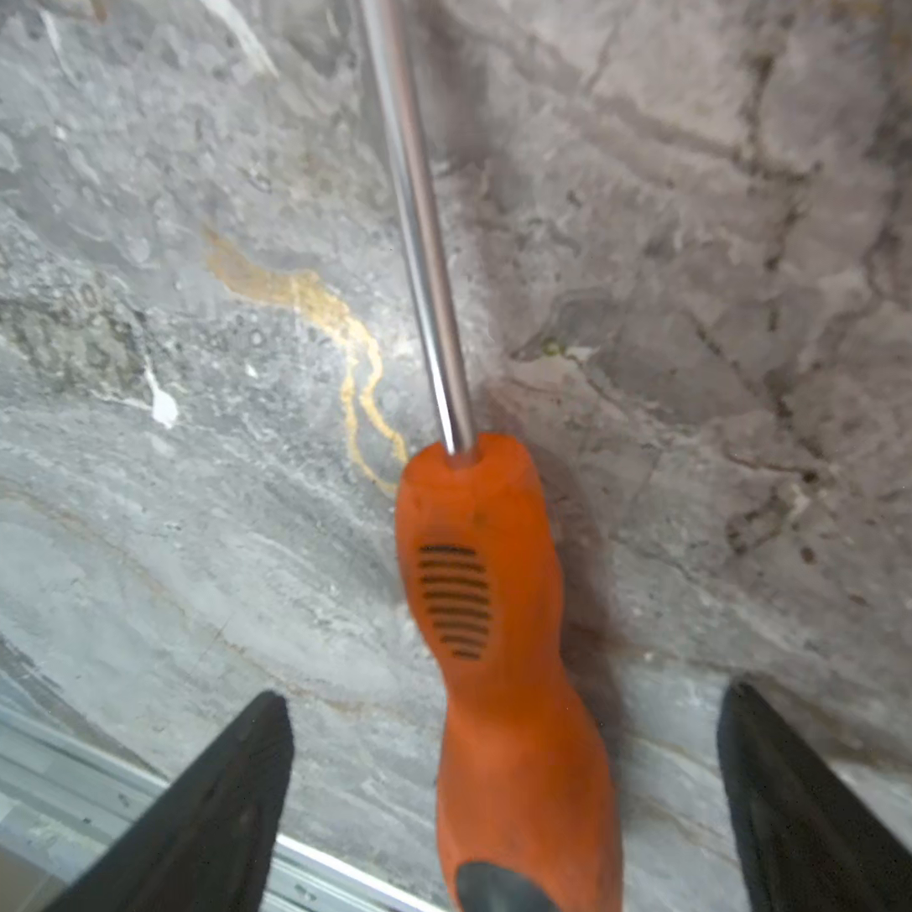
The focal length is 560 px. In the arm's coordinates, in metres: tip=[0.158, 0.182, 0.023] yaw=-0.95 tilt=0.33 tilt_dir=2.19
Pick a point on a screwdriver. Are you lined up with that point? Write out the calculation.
Screwdriver: pixel (527, 820)
Where the gripper would land: (521, 654)
Offset right in the picture ≈ 0.008 m
Offset up in the picture ≈ -0.004 m
Picture right, in the arm's axes = (cos(yaw), sin(yaw)) = (cos(-0.95), sin(-0.95)) = (0.582, -0.813)
Picture up, in the arm's axes = (-sin(yaw), cos(yaw)) = (0.813, 0.582)
Move = offset right * picture right + offset up * picture up = 0.008 * (0.582, -0.813) + (-0.004) * (0.813, 0.582) = (0.001, -0.009) m
Goal = tip + move = (0.158, 0.182) + (0.001, -0.009) = (0.159, 0.173) m
Length of the move = sqrt(0.001^2 + (-0.009)^2) = 0.009 m
Lined up (within 0.02 m)? 0.009 < 0.02, so yes
